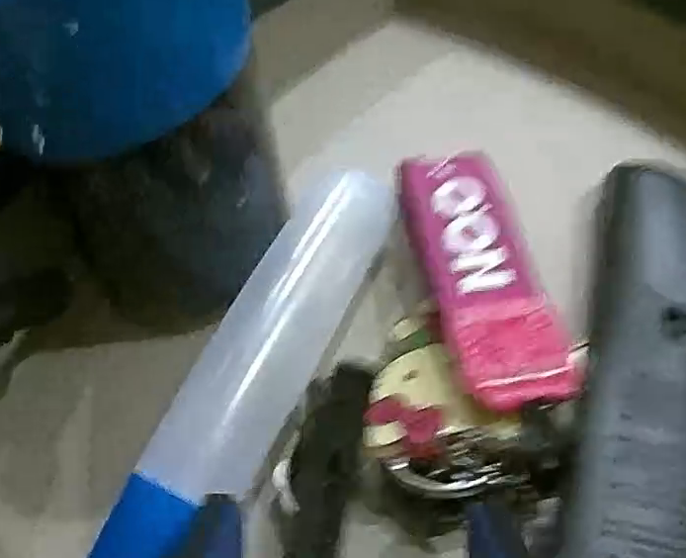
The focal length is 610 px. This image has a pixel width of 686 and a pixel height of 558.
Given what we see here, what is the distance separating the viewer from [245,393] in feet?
0.440

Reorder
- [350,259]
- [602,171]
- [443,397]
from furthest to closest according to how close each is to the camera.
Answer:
[602,171], [350,259], [443,397]

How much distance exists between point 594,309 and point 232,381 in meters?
0.096

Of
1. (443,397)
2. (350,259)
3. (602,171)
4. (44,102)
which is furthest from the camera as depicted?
(602,171)

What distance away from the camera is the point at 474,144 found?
0.206 metres

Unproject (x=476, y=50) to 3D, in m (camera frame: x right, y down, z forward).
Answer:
(0.055, -0.097, 0.240)

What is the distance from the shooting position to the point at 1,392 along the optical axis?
0.164 meters

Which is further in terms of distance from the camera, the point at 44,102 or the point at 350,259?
the point at 350,259

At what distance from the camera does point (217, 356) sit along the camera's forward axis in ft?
0.453

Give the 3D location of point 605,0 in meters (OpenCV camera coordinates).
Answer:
(0.101, -0.112, 0.205)

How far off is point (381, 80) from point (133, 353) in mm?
139

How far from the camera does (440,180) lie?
0.538ft

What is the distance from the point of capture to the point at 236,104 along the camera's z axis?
0.132 metres

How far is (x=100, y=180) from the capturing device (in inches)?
5.04

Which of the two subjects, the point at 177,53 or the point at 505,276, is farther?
the point at 505,276

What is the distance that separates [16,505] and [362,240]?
121mm

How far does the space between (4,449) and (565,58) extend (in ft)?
0.813

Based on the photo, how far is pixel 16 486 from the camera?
0.146 m

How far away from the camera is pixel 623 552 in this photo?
11.3cm

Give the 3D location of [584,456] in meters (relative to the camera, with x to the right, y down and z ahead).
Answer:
(0.056, 0.040, 0.128)

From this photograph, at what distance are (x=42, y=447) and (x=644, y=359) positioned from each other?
0.164 m

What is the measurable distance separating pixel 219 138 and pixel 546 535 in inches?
4.58

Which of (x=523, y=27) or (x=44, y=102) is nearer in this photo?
(x=44, y=102)
